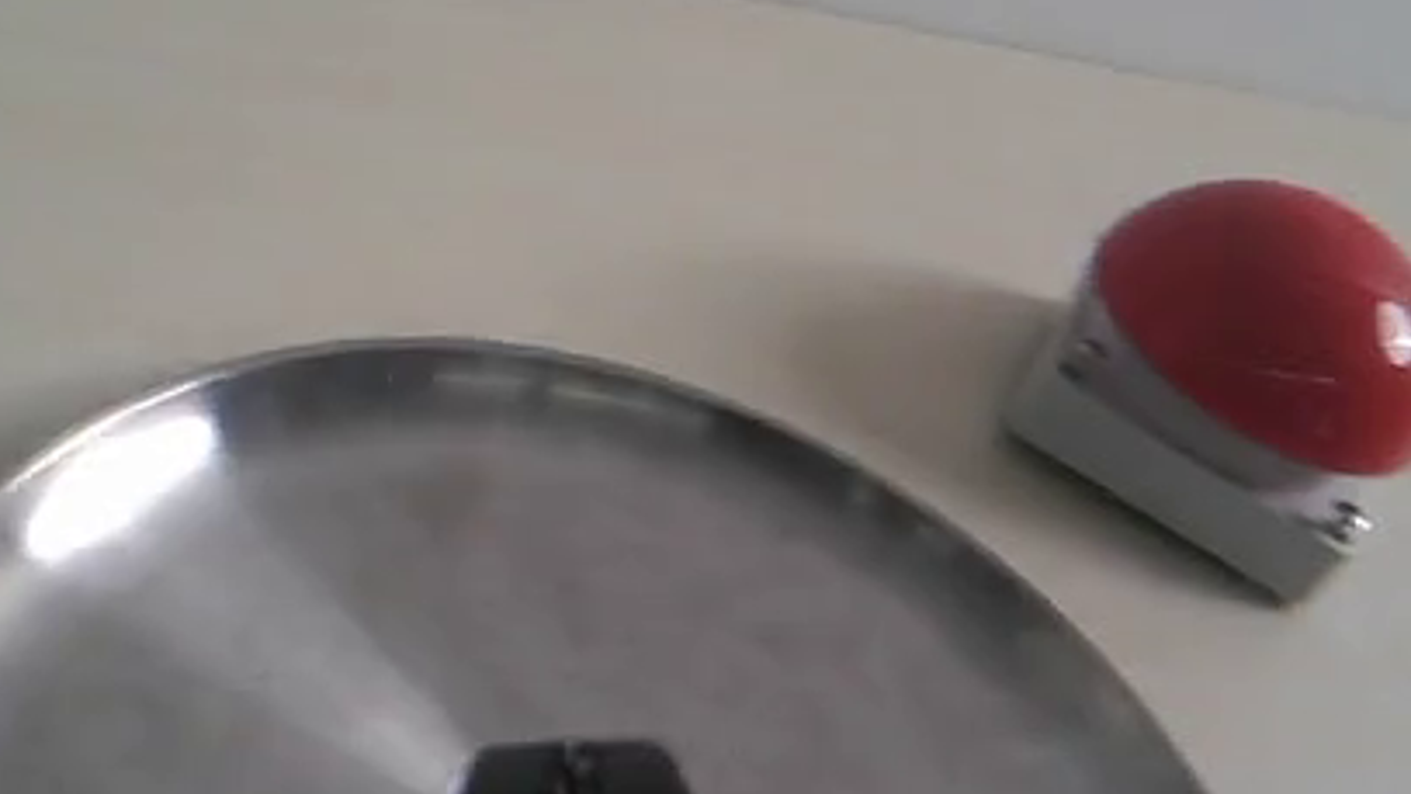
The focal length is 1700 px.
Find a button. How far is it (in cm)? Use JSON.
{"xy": [1270, 324], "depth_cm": 39.0}
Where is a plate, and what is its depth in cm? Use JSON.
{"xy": [147, 705], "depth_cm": 30.2}
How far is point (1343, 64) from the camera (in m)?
0.62
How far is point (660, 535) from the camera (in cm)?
36.9
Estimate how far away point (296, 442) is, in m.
0.34
